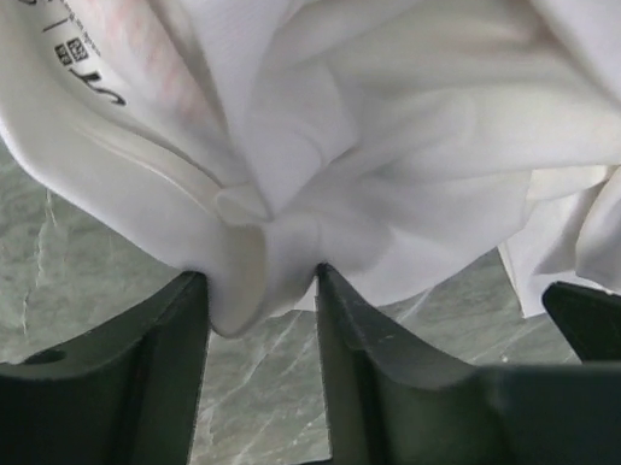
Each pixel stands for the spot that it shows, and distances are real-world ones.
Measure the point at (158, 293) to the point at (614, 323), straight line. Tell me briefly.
They're about 161 mm apart.
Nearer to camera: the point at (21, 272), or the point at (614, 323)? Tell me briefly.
The point at (21, 272), I think.
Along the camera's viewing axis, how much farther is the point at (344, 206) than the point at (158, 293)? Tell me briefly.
Estimated 50 mm.
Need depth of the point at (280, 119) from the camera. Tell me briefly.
Close to 120 mm.
